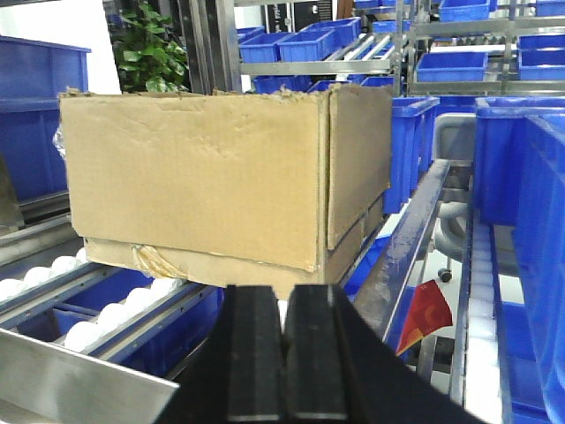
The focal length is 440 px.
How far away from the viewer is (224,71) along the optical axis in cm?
91.7

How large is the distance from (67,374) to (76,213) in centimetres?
19.7

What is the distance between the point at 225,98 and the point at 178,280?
21.3 cm

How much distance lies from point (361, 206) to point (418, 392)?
449 millimetres

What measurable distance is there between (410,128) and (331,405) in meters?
0.652

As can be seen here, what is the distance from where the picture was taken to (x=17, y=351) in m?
0.344

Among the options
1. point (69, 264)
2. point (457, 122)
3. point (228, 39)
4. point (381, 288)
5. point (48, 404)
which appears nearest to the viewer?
point (48, 404)

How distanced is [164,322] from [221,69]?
60.1 cm

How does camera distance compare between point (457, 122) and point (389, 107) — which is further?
point (457, 122)

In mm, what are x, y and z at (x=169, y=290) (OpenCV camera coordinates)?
(-119, 100, 475)

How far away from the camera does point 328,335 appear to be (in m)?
0.094

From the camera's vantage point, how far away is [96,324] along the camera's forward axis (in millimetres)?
427

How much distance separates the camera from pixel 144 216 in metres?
0.458

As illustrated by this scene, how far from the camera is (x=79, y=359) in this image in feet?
1.039

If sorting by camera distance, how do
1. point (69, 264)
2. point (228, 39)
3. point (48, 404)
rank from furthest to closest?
point (228, 39) → point (69, 264) → point (48, 404)

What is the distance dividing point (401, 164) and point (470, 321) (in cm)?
32.6

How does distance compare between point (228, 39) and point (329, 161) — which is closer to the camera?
point (329, 161)

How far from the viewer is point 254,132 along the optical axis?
1.288 ft

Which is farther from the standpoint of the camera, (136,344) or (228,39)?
(228,39)

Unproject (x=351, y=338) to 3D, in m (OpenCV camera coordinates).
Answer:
(0.014, 0.028, 0.088)

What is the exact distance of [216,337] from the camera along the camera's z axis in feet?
0.300

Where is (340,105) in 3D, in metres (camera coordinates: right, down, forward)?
(0.054, -0.084, 0.404)

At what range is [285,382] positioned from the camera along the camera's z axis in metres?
0.080
